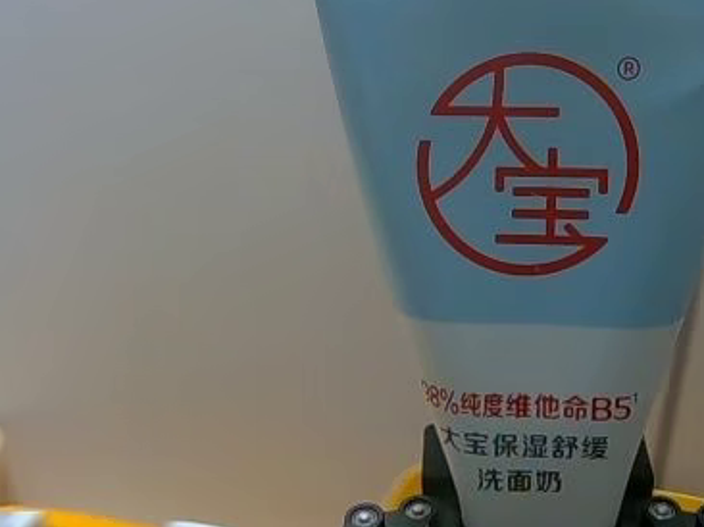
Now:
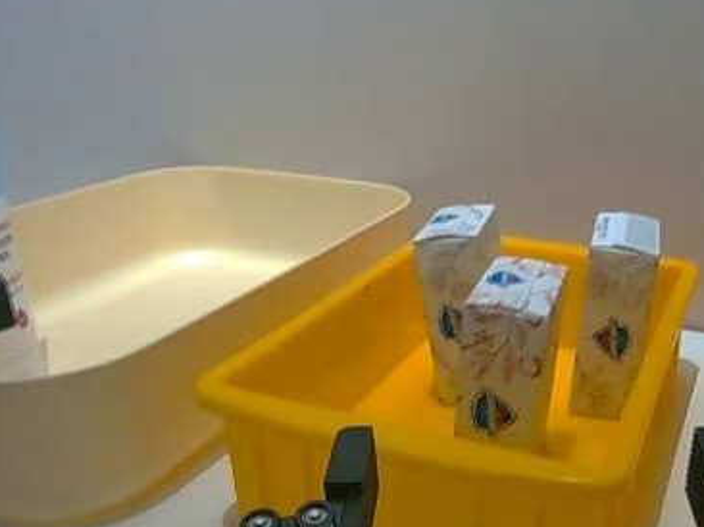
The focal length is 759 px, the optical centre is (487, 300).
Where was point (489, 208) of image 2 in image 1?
[29, 518]
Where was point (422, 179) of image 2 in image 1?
[24, 414]
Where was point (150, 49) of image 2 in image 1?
out of view
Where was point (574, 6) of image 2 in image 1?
[190, 245]
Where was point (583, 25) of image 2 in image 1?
[201, 267]
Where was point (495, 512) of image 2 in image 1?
out of view
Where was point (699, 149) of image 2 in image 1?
[332, 410]
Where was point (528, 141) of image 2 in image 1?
[145, 384]
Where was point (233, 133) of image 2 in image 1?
out of view
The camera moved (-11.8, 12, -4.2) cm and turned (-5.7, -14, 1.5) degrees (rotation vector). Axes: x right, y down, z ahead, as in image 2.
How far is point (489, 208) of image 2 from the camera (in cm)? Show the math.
Same point in image 1: (29, 518)
Lens distortion: too large to triangulate
Depth: about 43.2 cm
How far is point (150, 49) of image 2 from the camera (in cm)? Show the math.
Same point in image 1: out of view, so can't triangulate
Depth: about 62.8 cm
